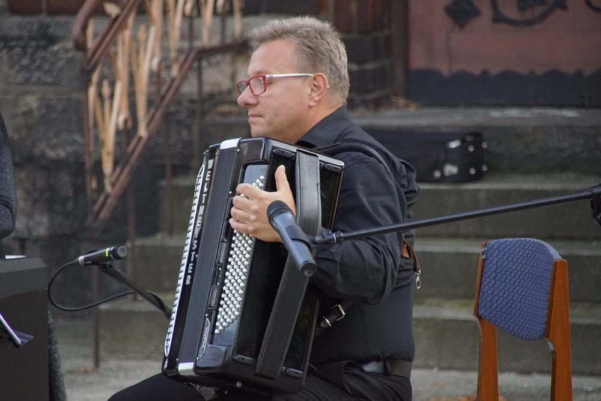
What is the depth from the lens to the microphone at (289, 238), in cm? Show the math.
Edges: (271, 202), (315, 272)
True span across the view: about 16.1 cm
Apparent span = sqrt((315 - 271)^2 + (272 - 202)^2) = 83 px
Focal length: about 4980 px
Depth = focal length * true span / apparent span = 4980 * 16.1 / 83 = 966.0 cm
